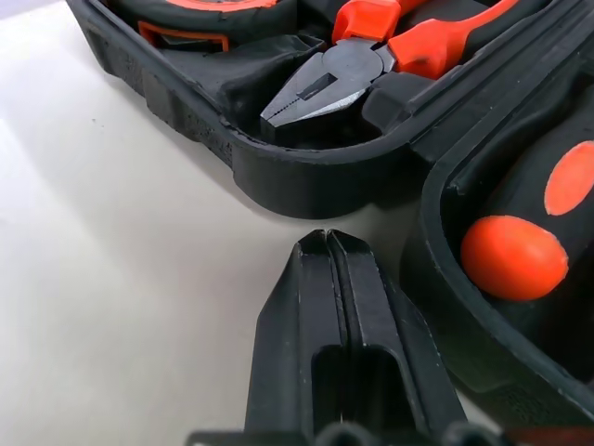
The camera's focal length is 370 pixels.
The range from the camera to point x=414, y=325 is 6.6 cm.
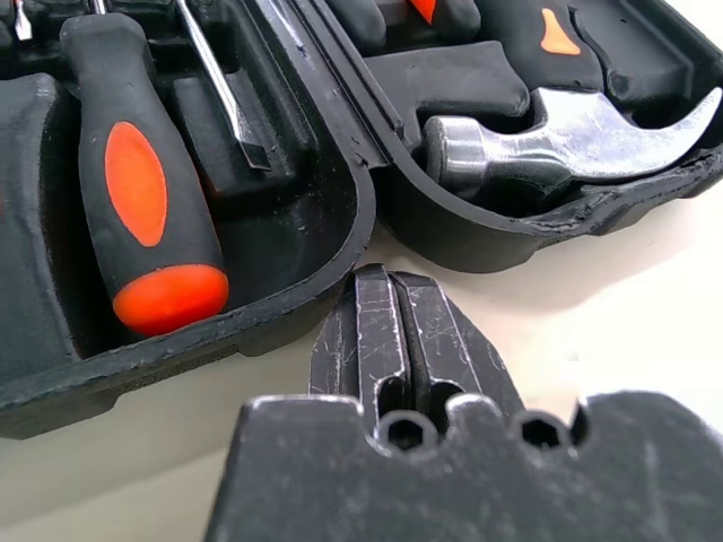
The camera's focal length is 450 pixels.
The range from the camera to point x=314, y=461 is 4.5 cm.
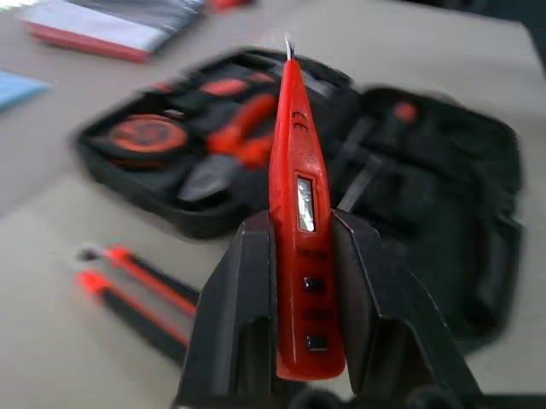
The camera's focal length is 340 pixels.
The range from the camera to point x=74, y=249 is 19.9 cm.
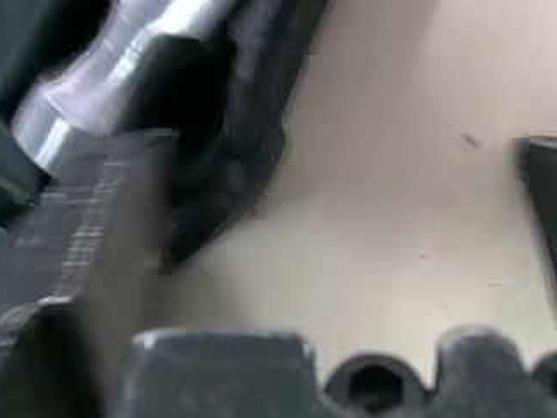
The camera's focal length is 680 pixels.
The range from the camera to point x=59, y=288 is 6.6 cm.
